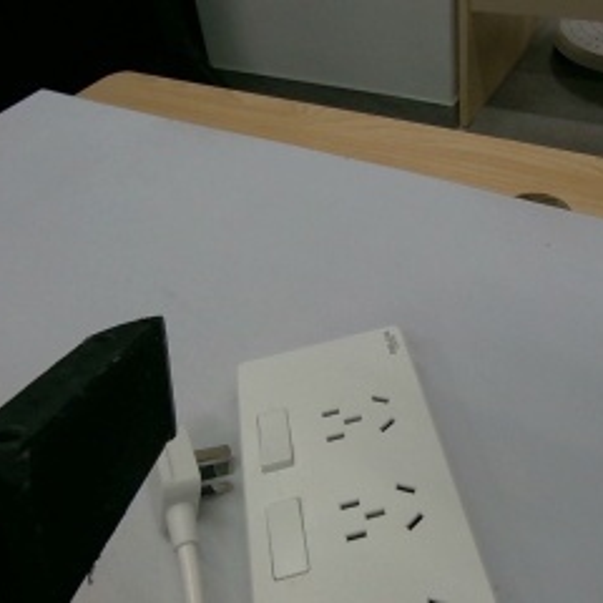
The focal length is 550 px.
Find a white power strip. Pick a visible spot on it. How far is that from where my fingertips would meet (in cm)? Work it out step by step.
Where the fingertips would meet: at (406, 333), depth ≈ 11.2 cm
White power strip: at (363, 538), depth ≈ 20.9 cm
Ahead = object depth − fingertip depth = 20.9 − 11.2 = 9.7 cm
Right of the fingertips ≈ -0.9 cm
Down from the fingertips ≈ 8.5 cm
Straight-line distance = √(ahead² + right² + down²) = √(9.7² + (-0.9)² + 8.5²) = 12.9 cm
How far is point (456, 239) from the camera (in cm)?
35.4
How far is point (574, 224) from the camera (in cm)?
35.0
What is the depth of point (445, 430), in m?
0.263
